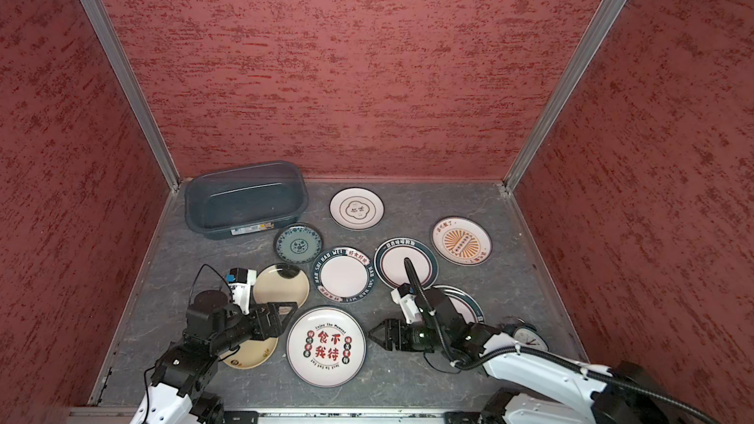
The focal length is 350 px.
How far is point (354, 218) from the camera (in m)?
1.139
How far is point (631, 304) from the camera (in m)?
0.786
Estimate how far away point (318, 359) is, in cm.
84.7
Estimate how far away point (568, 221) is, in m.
0.996
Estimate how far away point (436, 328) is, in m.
0.661
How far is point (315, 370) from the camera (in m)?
0.831
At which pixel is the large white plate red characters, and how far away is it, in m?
(325, 346), 0.869 m
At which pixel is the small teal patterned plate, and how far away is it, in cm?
(297, 243), 107.5 cm
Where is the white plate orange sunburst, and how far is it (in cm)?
(463, 240), 108.4 cm
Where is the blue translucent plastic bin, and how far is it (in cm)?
(219, 203), 118.4 cm
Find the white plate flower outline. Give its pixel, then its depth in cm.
(357, 208), 116.2 cm
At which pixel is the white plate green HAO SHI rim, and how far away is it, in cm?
(341, 274), 100.4 cm
